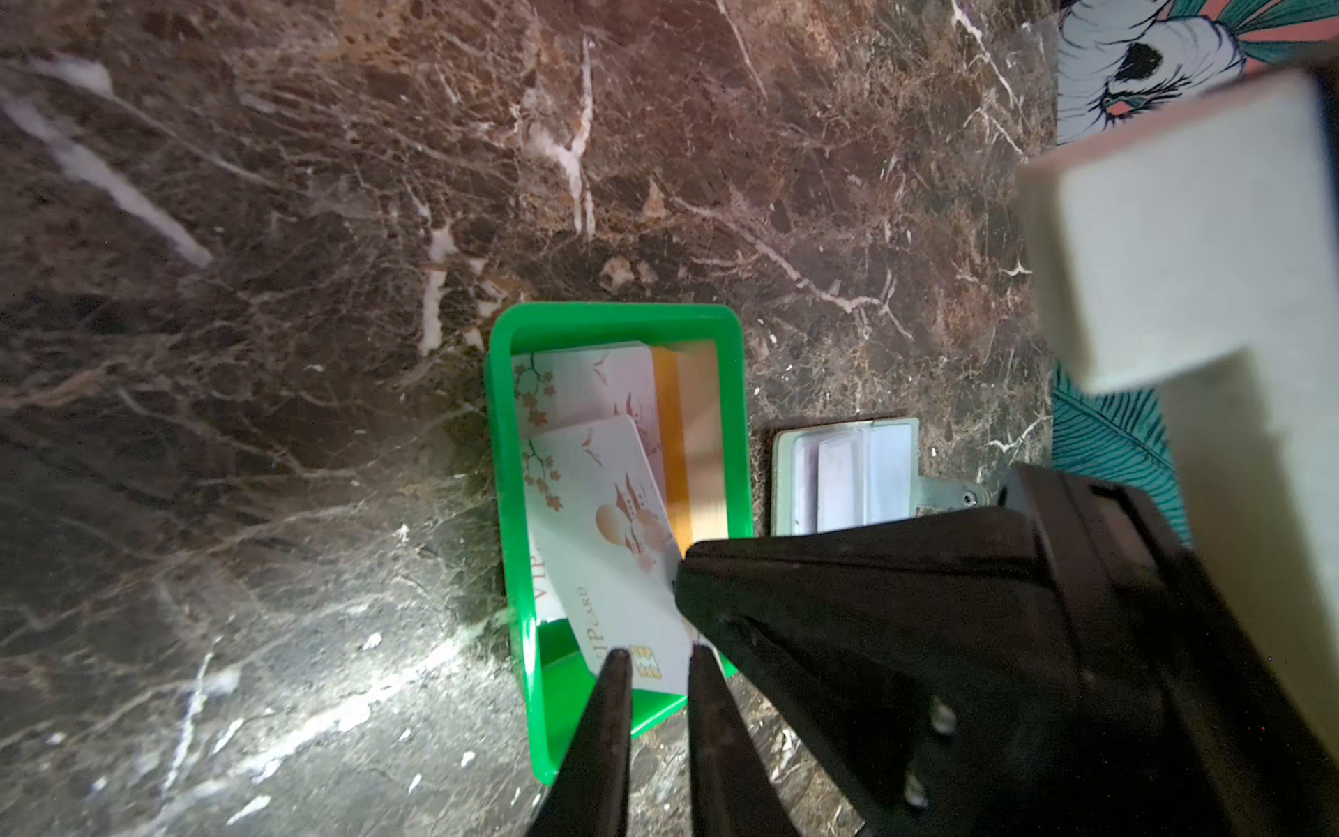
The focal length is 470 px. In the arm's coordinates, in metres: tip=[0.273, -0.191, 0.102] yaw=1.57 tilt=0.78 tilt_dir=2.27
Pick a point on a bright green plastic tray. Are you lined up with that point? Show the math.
Bright green plastic tray: at (555, 655)
Going straight down, the gripper lands at: (539, 593)
Offset right in the picture ≈ 0.021 m
Offset up in the picture ≈ -0.037 m
Picture right, in the arm's axes = (cos(yaw), sin(yaw)) = (cos(1.57), sin(1.57)) = (0.001, 1.000)
Picture up, in the arm's axes = (-sin(yaw), cos(yaw)) = (-1.000, 0.001)
Move = offset right × picture right + offset up × picture up = 0.021 × (0.001, 1.000) + (-0.037) × (-1.000, 0.001) = (0.037, 0.021) m
New position = tip + move = (0.273, -0.191) + (0.037, 0.021) = (0.310, -0.170) m
Length of the move = √(0.037² + 0.021²) = 0.043 m
Lined up (within 0.02 m)? 0.043 ≥ 0.02, so no
